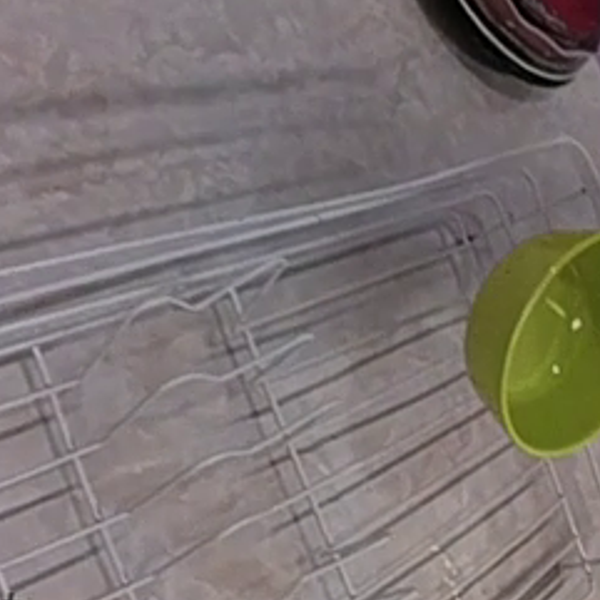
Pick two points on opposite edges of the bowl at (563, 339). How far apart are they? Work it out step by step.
Real span: about 10.9 cm
Edge pixels: (547, 458), (572, 232)
Span in pixels = sqrt((572 - 547)^2 + (458 - 232)^2) = 227 px
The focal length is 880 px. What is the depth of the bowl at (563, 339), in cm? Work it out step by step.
Distance = focal length * real span / span in pixels = 880 * 10.9 / 227 = 42.3 cm
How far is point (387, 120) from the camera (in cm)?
58.3
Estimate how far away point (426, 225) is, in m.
0.58
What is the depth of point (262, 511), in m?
0.42
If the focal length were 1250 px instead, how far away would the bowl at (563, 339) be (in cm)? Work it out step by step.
Distance = focal length * real span / span in pixels = 1250 * 10.9 / 227 = 60.0 cm
